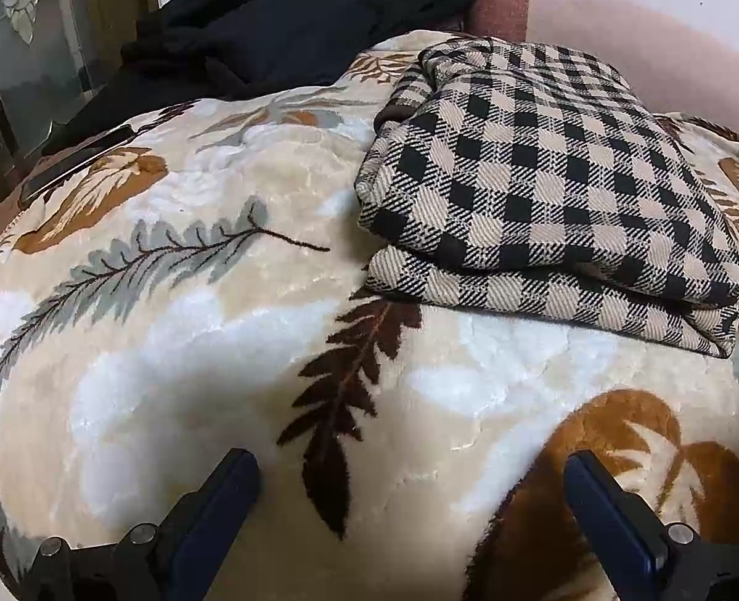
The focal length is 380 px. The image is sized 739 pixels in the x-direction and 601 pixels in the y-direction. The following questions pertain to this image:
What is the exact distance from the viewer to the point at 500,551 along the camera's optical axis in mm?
96

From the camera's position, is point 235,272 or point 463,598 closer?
point 463,598

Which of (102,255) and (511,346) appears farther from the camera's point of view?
(102,255)

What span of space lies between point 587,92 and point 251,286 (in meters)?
0.267

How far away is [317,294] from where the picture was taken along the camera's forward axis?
0.165 m

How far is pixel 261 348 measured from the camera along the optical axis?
14.5 cm

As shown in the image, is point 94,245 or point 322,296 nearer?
point 322,296

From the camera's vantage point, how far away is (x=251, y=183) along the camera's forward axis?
21.2cm

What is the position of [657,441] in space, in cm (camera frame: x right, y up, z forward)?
(11.6, -5.4, 11.3)

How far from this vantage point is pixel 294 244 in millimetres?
185

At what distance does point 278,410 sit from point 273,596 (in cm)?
6.6

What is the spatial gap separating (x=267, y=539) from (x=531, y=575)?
87 mm

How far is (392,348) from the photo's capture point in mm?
147

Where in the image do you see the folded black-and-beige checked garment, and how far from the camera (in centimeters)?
[545,191], 15.5 centimeters

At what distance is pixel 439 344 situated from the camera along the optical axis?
0.487 feet

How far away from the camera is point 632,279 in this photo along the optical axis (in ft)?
0.443

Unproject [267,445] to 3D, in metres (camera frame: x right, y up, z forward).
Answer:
(-0.036, -0.049, 0.122)

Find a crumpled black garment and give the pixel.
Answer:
[292,18]

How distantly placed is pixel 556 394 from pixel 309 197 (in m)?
0.160
